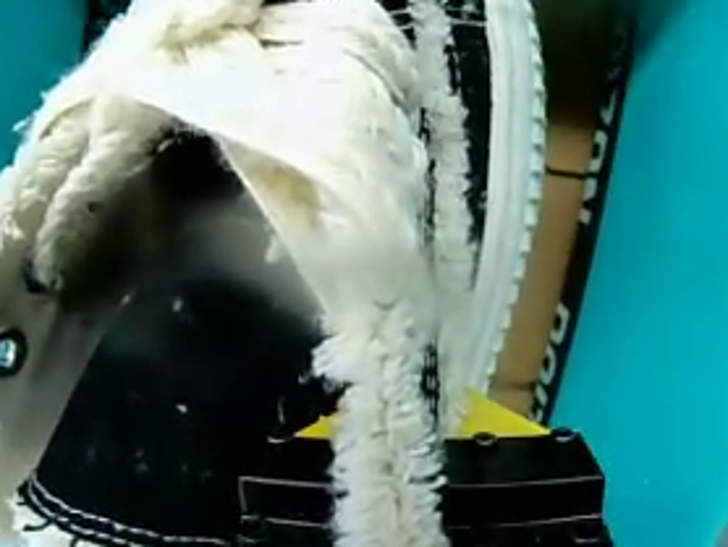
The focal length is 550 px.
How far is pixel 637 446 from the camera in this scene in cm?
16.9

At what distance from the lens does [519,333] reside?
26.5 centimetres

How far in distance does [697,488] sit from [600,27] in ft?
0.653

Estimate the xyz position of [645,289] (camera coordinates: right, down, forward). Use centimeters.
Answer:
(9.9, 0.8, 17.8)

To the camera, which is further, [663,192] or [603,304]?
[603,304]

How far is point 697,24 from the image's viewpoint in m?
0.151

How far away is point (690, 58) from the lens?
15.7 centimetres

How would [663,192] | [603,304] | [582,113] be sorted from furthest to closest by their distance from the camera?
[582,113]
[603,304]
[663,192]

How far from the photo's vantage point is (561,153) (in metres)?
0.238

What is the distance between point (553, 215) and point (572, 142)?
0.116 feet

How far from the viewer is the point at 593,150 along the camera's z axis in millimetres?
230

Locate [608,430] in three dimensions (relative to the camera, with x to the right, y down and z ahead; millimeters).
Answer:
(90, 63, 190)

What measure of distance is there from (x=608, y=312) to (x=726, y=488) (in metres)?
0.098

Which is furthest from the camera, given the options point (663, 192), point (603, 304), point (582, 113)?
point (582, 113)

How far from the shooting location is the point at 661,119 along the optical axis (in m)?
0.176

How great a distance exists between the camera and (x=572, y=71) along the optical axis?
0.227 metres

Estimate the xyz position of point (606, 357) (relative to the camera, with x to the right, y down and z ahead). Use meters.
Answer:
(0.093, 0.035, 0.200)

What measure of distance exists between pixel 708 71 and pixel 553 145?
9.5 centimetres

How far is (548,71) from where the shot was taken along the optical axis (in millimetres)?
229

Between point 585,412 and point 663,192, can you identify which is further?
point 585,412

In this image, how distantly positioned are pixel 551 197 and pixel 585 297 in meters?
0.051

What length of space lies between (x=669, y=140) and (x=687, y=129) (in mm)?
12
